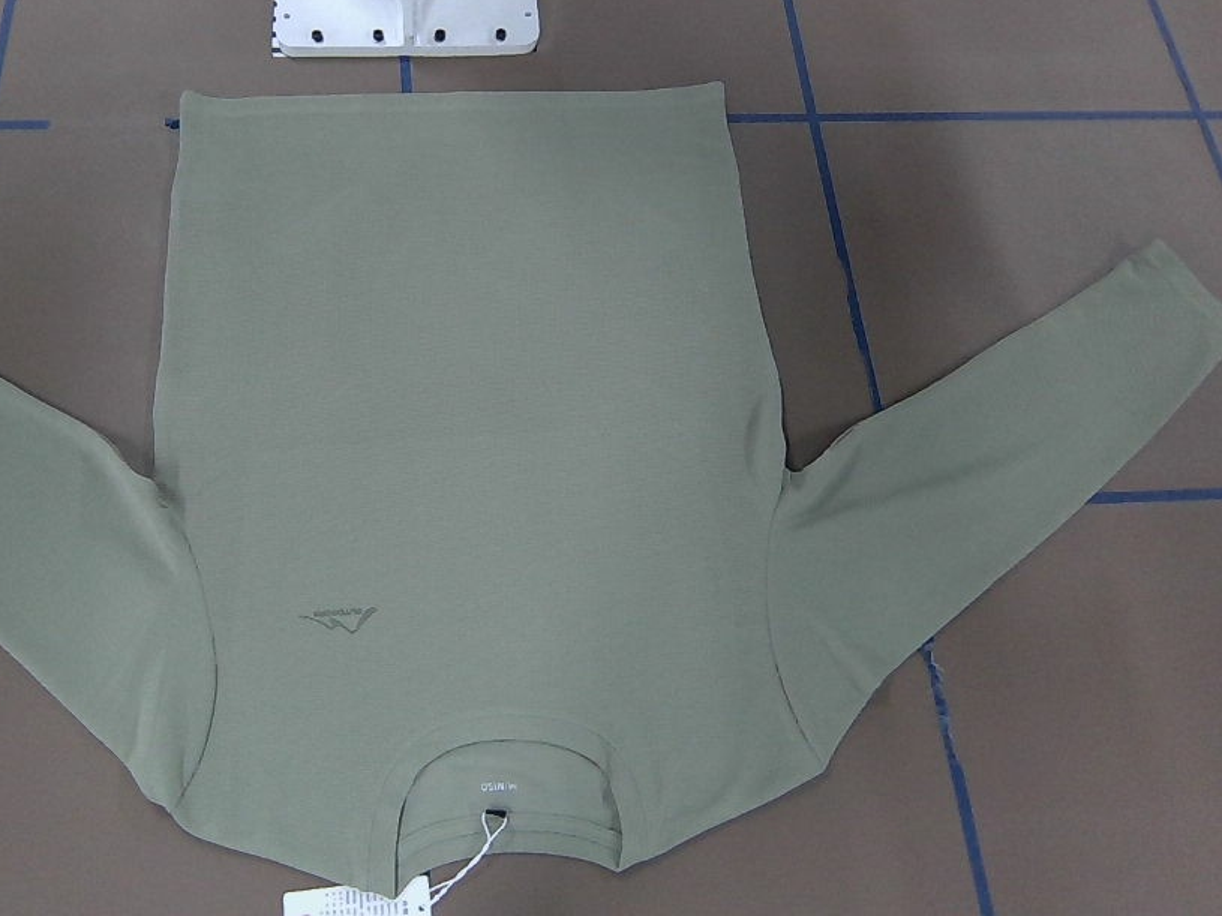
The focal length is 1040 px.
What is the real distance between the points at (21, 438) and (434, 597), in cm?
36.2
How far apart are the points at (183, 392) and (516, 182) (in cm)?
35.9
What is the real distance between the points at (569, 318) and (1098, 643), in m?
0.49
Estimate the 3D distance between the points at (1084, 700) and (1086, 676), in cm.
2.1
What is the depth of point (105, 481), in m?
0.83
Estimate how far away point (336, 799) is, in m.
0.74
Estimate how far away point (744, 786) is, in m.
0.75
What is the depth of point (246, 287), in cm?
91.3
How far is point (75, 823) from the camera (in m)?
0.73
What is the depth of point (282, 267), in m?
0.93
